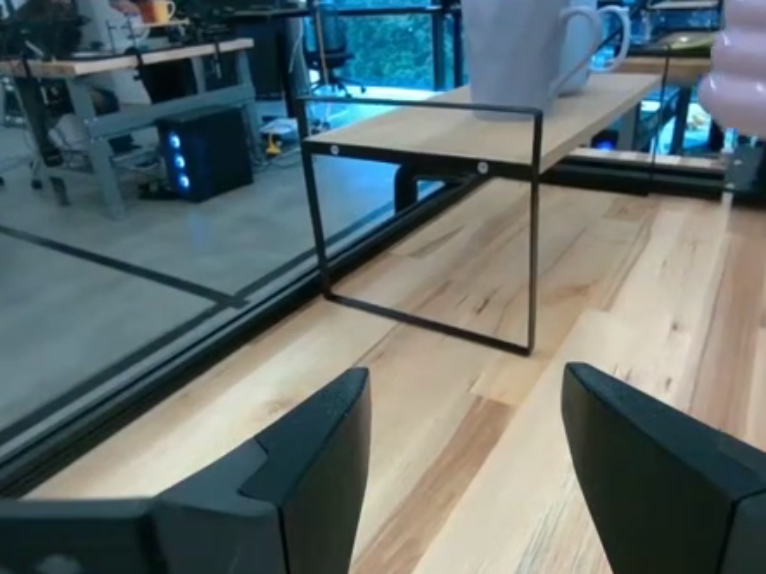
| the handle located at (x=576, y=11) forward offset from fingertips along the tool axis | 38 cm |
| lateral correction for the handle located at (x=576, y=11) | right |
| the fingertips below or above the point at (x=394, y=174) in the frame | below |
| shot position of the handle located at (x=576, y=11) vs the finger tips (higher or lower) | higher |
